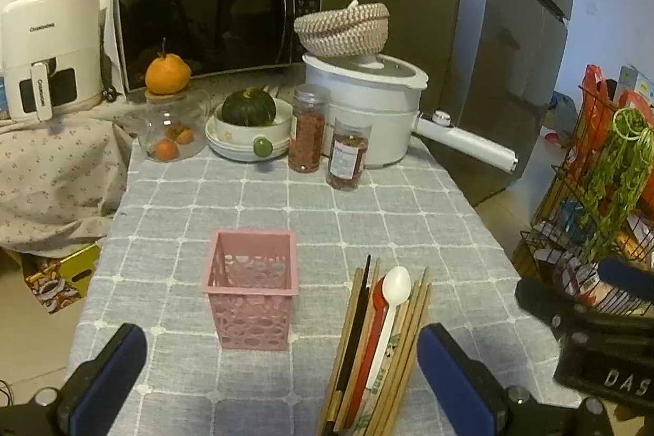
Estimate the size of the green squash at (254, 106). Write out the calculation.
True span ≈ 9.8 cm
Opposite edges: (221, 106), (276, 106)
Apparent span = 276 − 221 = 55 px
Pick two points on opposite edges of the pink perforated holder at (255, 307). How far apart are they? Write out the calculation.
True span ≈ 11.7 cm
Opposite edges: (247, 349), (251, 229)
Apparent span = √((251 − 247)² + (349 − 229)²) = 120 px
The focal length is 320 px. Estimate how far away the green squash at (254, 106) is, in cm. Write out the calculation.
Distance from the camera = focal length × true span / apparent span = 320 × 9.8 / 55 = 57.0 cm
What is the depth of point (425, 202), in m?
0.506
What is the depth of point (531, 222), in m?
1.004
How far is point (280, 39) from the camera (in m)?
0.620
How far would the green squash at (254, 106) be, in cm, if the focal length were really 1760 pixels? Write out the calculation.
Distance from the camera = focal length × true span / apparent span = 1760 × 9.8 / 55 = 313.6 cm
